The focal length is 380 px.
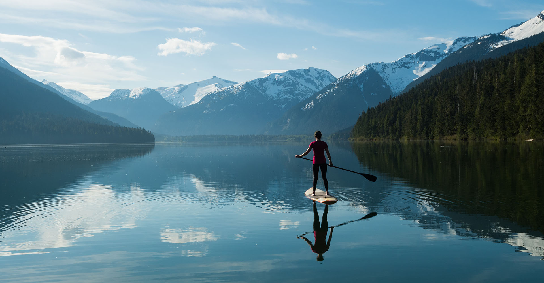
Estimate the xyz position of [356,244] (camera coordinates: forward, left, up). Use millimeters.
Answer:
(13078, -2926, -3570)

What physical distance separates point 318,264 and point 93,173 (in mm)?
41482

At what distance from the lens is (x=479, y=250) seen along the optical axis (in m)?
11.9

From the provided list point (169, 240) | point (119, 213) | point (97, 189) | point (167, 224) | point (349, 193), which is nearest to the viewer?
point (169, 240)

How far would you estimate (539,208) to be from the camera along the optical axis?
18.0 metres

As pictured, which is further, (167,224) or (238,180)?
(238,180)

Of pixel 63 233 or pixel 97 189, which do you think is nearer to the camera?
pixel 63 233

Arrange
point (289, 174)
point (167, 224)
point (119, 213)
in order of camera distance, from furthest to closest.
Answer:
point (289, 174), point (119, 213), point (167, 224)

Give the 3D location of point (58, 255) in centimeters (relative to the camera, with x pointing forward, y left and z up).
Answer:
(1283, 721, -387)

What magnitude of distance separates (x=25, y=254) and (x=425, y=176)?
29958mm

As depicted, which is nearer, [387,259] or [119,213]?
[387,259]

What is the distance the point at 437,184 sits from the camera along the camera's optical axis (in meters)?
28.2

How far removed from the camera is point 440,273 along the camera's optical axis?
10180mm

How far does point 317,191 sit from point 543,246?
12.7 m

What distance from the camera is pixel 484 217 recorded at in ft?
54.4

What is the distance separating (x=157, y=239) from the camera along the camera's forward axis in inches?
575

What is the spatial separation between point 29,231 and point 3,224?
9.02ft

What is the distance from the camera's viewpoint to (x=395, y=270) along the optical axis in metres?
10.5

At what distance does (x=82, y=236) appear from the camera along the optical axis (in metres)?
15.6

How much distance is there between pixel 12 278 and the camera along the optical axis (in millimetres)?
10641

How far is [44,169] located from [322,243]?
165ft

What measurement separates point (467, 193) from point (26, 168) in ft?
179

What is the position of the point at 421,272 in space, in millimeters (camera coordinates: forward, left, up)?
(10281, -4051, -3559)
